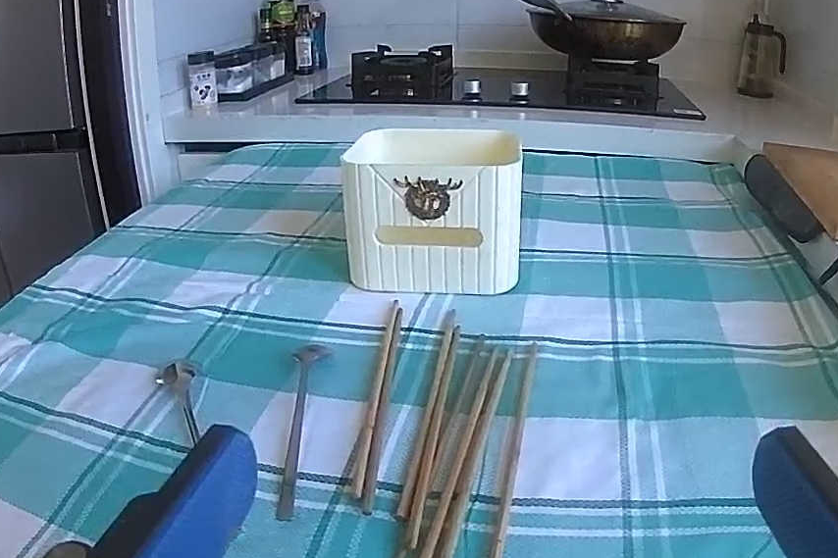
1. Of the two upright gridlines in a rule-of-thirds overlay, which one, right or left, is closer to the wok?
right
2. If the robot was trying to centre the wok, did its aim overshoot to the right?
no
